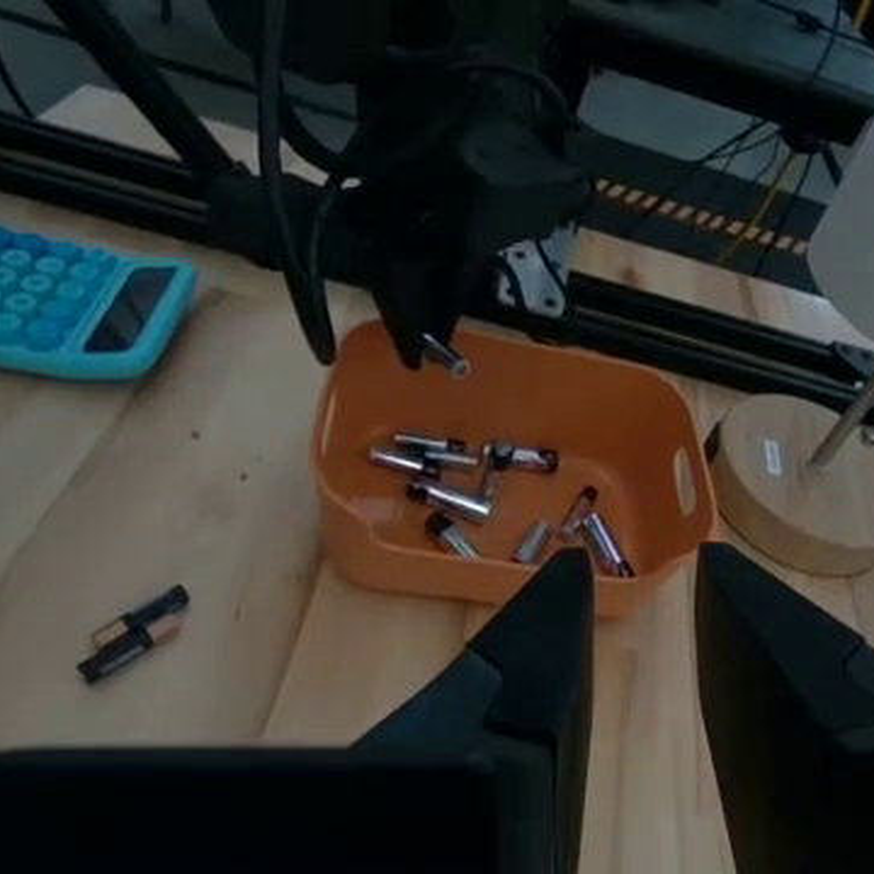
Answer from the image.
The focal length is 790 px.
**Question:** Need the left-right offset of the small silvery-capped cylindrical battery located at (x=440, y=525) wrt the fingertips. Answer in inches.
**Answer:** 2.7 inches to the left.

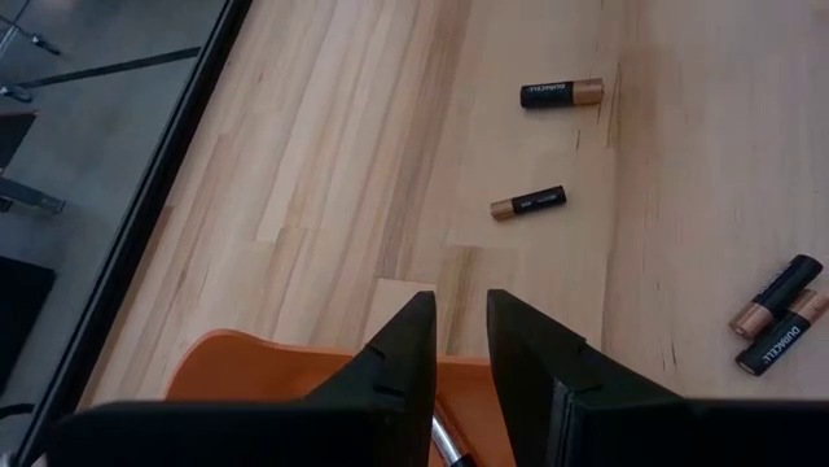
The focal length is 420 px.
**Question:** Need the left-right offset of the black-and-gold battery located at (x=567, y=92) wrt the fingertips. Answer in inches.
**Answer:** 3.2 inches to the right.

